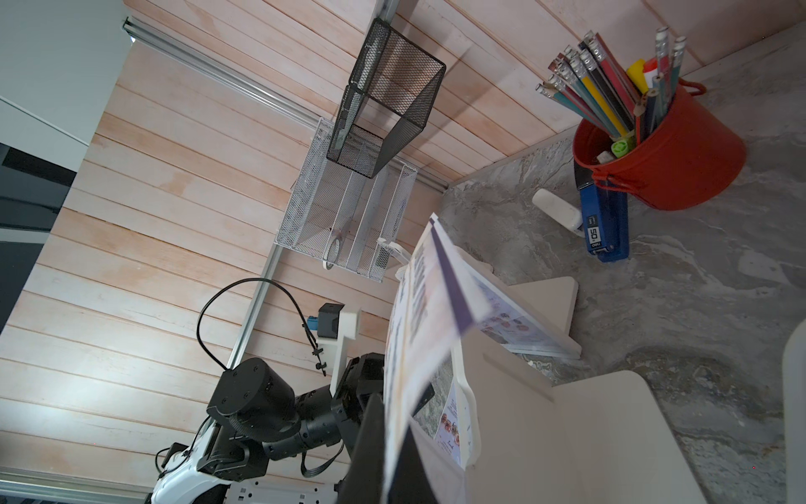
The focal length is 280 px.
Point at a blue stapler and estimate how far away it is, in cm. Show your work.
Location: (603, 226)
Opposite edges: (581, 213), (627, 206)
Apparent size = sqrt((627 - 581)**2 + (213 - 206)**2) = 47 px
True size ~ 5.9 cm
Depth = focal length * true size / apparent size = 280 * 5.9 / 47 = 35.1 cm
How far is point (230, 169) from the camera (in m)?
0.80
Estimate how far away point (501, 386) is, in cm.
27.3
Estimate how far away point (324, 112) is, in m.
0.83
